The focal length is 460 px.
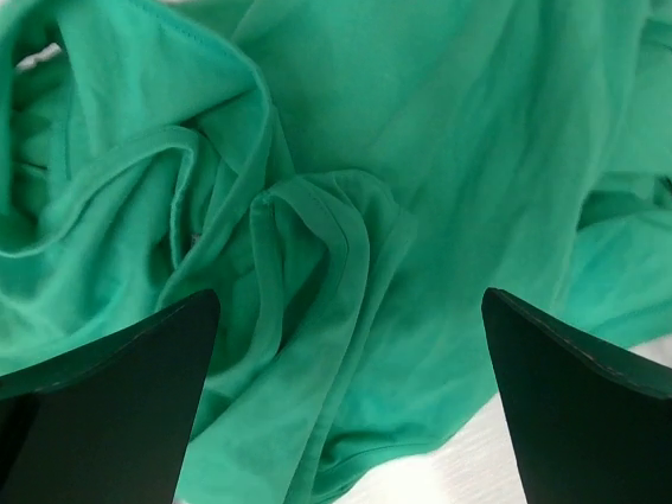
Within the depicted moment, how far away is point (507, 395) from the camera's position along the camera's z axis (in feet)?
0.416

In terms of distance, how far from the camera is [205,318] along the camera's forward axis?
0.142 meters

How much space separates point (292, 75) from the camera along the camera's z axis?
0.647ft

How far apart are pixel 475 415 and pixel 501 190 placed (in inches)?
5.18

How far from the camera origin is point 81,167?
17.0 centimetres

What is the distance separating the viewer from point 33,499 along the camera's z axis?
71 millimetres

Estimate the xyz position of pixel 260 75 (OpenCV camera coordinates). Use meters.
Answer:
(-0.027, -0.062, 0.163)

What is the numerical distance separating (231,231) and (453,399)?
0.131 metres

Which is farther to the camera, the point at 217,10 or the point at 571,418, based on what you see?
the point at 217,10

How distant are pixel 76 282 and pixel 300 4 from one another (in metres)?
0.143

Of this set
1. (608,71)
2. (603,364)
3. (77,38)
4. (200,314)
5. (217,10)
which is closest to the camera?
(603,364)

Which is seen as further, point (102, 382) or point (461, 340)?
point (461, 340)

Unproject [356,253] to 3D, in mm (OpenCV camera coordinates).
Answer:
(8, 0, 174)

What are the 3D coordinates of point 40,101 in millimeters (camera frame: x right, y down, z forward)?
(-116, -59, 184)

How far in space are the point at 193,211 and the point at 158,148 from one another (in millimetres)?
26

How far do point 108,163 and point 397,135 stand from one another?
107 mm

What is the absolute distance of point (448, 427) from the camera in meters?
0.231

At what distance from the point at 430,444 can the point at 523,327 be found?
0.477 ft

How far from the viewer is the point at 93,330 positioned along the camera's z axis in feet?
0.601

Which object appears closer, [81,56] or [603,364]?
[603,364]

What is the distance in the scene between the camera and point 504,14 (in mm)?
178

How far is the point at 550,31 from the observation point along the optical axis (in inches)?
7.11

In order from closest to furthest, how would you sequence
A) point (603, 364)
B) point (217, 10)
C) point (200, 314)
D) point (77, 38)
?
point (603, 364) → point (200, 314) → point (77, 38) → point (217, 10)
